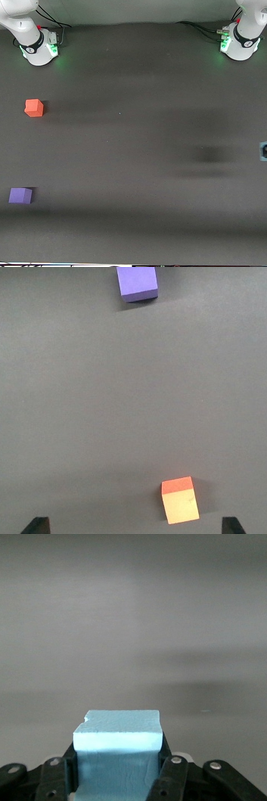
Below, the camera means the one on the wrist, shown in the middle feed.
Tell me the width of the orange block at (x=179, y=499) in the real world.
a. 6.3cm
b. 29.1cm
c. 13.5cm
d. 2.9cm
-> a.
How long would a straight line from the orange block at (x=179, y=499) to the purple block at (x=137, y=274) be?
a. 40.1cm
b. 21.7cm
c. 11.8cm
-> a.
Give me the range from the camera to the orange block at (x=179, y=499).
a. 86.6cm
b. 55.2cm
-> b.
